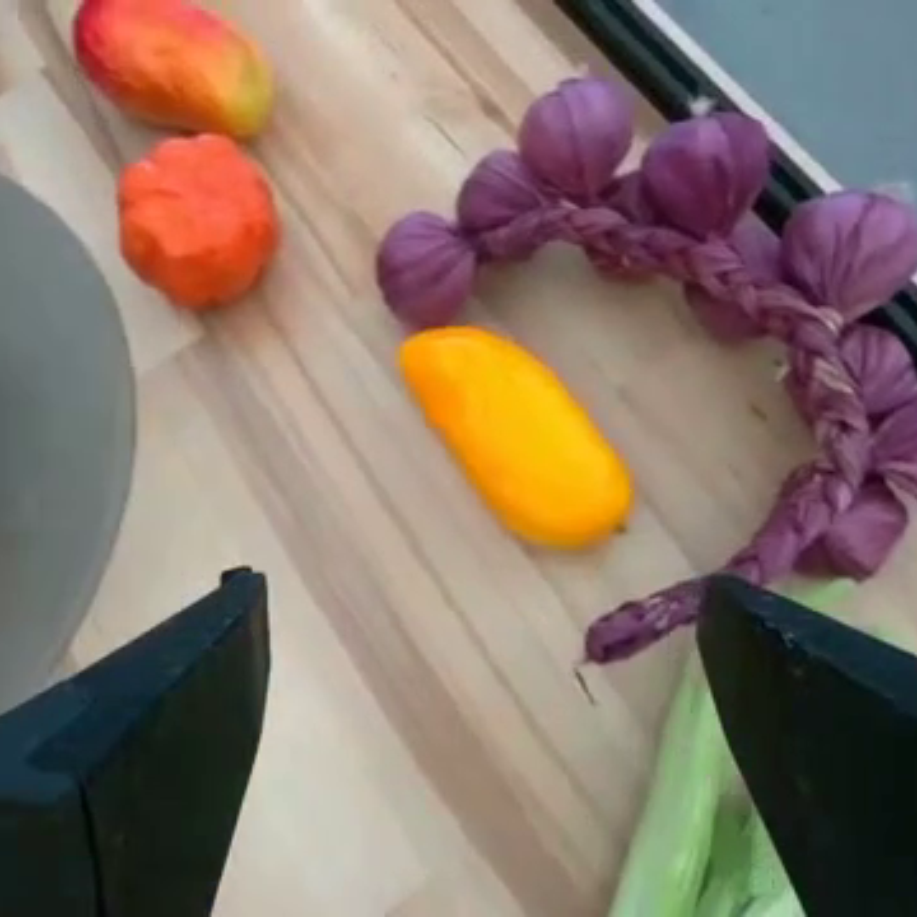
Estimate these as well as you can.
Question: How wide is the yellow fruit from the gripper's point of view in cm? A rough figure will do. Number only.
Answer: 5

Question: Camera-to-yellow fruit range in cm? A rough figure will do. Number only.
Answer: 33

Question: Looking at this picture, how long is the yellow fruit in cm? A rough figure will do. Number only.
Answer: 11

